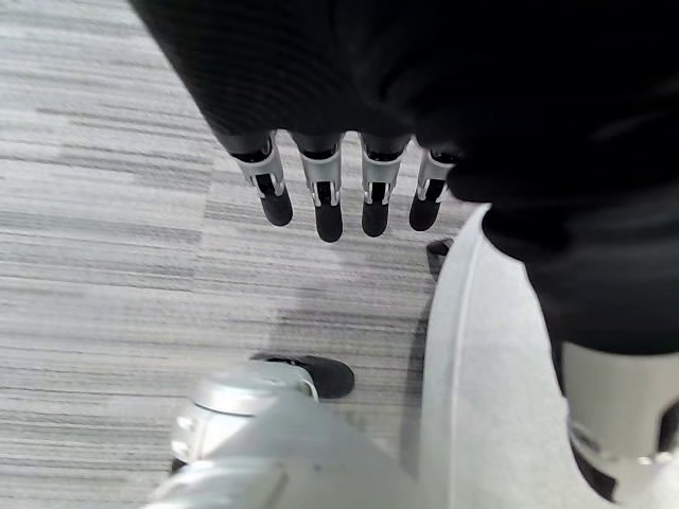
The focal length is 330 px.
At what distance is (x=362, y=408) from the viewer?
0.52 metres

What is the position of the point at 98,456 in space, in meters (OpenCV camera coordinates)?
(-0.362, 0.266, 0.483)

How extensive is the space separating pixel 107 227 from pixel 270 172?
525mm

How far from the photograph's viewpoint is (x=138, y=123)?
565 mm

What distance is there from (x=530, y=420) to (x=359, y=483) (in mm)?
162

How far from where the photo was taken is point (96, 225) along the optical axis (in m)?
0.53

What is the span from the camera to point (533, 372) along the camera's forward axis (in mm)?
287

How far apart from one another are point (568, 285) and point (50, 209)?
699mm

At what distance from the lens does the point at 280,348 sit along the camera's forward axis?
20.76 inches

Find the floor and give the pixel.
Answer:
[96,265]

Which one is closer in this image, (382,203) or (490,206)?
(490,206)

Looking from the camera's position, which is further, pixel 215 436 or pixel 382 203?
pixel 215 436

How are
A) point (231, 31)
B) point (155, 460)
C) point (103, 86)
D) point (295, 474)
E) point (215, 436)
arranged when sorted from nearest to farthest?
point (231, 31)
point (295, 474)
point (215, 436)
point (155, 460)
point (103, 86)

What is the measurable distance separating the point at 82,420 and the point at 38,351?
0.12 metres

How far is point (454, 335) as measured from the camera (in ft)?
1.01

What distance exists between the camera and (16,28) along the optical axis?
57.2cm

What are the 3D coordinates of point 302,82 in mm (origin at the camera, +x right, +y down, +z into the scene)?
(-9, -39, 68)

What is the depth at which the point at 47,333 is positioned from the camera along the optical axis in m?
0.50
